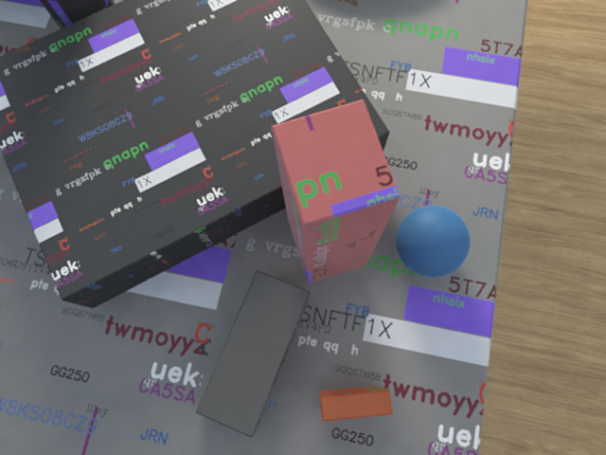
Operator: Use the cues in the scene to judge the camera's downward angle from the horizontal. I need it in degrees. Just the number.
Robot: 75
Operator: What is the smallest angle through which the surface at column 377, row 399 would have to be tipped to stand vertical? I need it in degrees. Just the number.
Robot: 90
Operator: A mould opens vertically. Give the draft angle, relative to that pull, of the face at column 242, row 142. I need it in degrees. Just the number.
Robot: 90
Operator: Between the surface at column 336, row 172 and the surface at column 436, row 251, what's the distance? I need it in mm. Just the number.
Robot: 113
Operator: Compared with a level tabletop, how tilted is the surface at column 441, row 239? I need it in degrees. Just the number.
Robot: 10
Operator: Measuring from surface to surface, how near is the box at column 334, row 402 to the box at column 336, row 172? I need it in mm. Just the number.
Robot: 64
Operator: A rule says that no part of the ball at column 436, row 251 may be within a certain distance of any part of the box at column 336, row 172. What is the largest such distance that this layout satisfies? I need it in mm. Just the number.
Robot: 18
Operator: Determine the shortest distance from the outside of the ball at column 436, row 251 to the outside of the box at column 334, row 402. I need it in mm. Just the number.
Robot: 68
